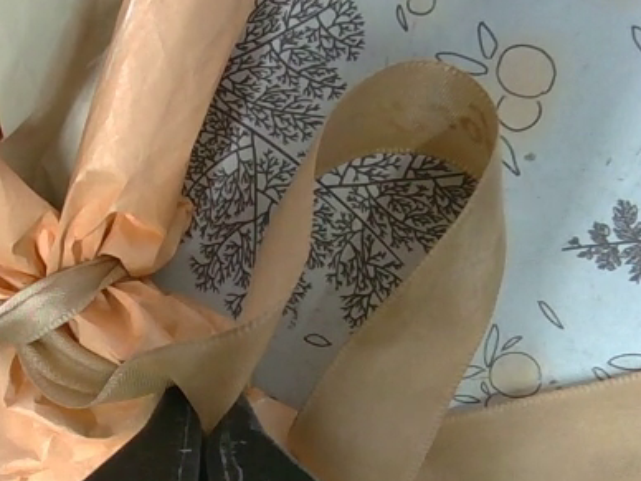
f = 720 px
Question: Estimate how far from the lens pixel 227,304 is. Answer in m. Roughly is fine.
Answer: 0.16

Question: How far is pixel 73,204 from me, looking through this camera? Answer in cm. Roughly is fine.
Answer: 12

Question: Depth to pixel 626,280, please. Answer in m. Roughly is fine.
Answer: 0.15

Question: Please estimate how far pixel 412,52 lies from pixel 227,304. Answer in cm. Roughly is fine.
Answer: 6

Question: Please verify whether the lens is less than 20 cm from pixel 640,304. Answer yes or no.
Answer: Yes.

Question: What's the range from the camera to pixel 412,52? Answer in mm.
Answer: 150

